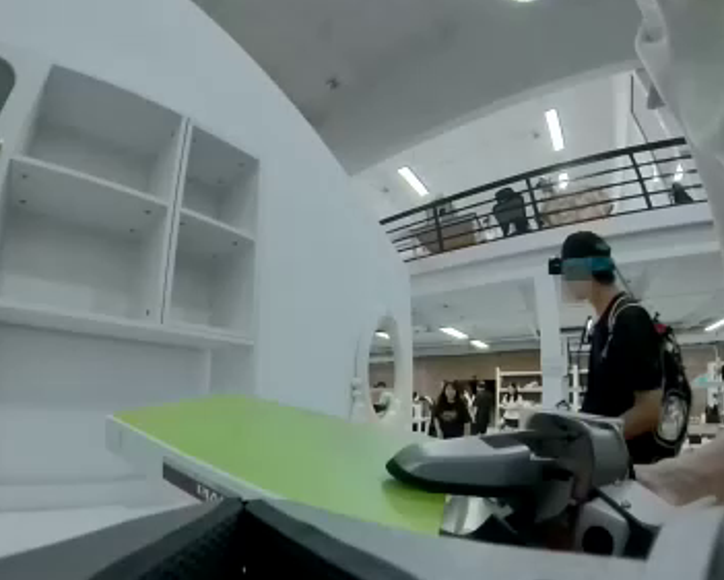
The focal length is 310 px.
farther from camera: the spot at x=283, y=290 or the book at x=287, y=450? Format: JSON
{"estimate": "spot at x=283, y=290"}
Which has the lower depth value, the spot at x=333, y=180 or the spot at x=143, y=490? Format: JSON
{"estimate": "spot at x=143, y=490"}
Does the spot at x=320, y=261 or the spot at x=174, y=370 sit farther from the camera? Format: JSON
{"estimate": "spot at x=320, y=261"}
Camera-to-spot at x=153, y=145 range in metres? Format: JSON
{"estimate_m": 0.813}
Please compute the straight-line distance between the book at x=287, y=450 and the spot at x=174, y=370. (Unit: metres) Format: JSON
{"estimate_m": 0.826}
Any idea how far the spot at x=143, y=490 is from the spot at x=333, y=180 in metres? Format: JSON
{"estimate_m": 1.852}
